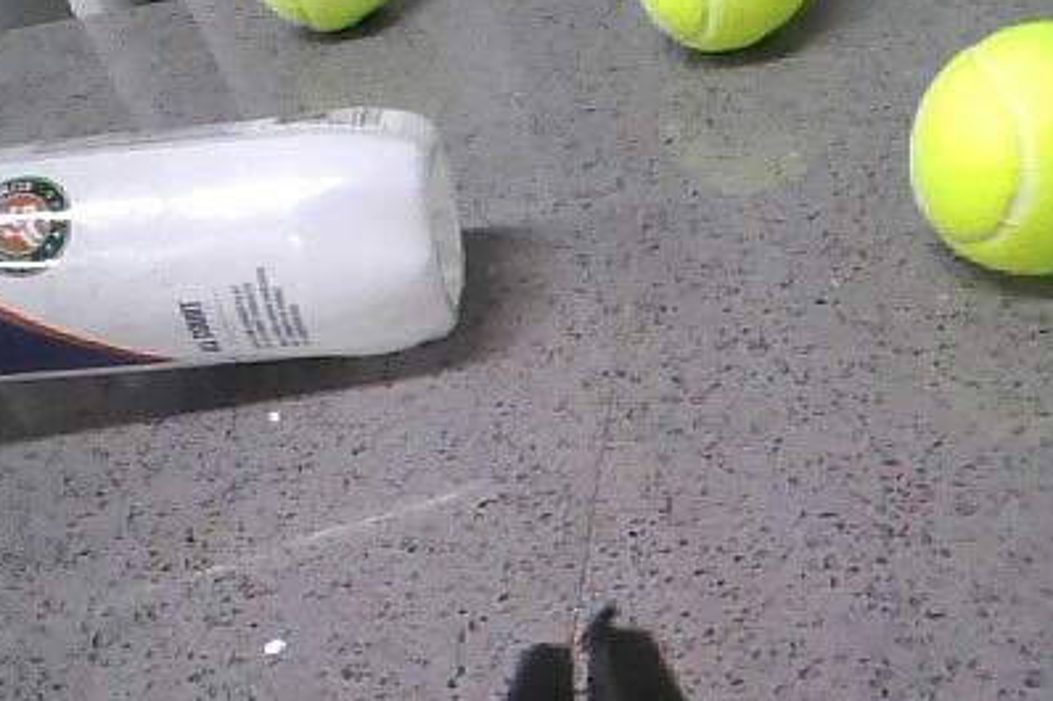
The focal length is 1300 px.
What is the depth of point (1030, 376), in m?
0.336
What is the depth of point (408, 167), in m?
0.365
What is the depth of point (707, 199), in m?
0.430
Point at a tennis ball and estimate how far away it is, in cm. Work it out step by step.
Pixel: (1046, 130)
Edges: (1043, 22), (1043, 273)
Size in pixels = 273 - 22 = 251 px
True size ≈ 6.5 cm
Depth = focal length * true size / size in pixels = 1300 * 6.5 / 251 = 33.7 cm
